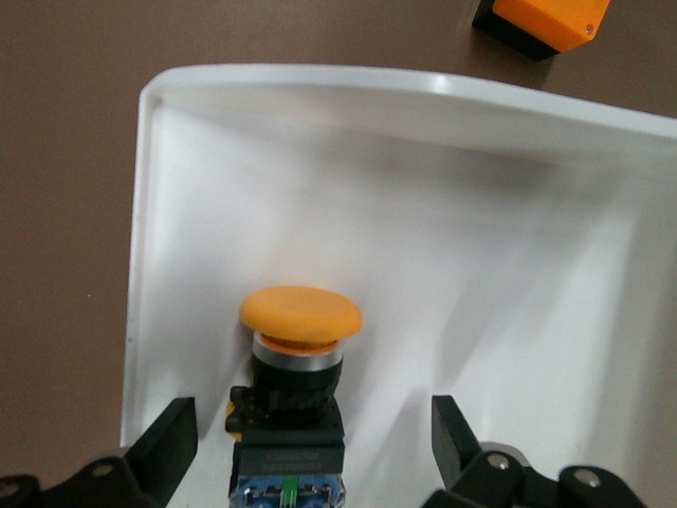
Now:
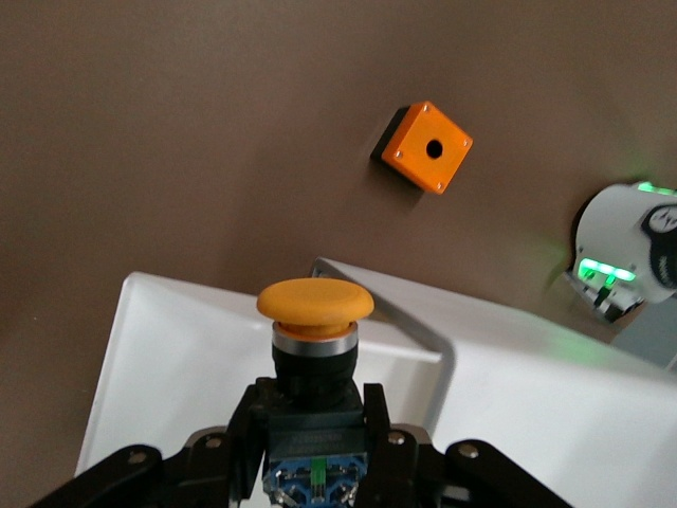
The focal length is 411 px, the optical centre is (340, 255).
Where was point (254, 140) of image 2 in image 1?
[318, 25]
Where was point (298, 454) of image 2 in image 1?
moved
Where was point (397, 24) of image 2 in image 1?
out of view
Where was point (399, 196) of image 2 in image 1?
[519, 77]
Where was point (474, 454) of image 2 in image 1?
on the gripper
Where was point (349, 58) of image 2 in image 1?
out of view
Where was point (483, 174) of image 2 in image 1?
[633, 28]
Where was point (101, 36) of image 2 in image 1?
out of view
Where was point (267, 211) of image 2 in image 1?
hidden
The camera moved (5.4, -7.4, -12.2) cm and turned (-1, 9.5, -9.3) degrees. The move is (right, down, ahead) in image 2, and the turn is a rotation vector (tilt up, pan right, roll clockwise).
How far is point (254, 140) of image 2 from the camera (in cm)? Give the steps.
Match in image 1: (318, 25)
Lens distortion: small
Without the rotation = (318, 25) rotated by (1, -9.5, 9.3) degrees = (288, 6)
Disparity in y = 6 - 140 = -134 px
Pixels from centre = 6 - 255 = -249 px
Depth = (focal length * move down - pixels from centre * move ahead) / disparity = (411 * (-7.4) - (-249) * (-12.2)) / (-134) = (-3041.4 - 3037.8) / (-134) = -6079.2 / (-134) = 45.4 cm
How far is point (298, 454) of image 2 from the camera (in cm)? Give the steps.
Match in image 1: it moved, so can't triangulate
Estimated depth: about 13.5 cm
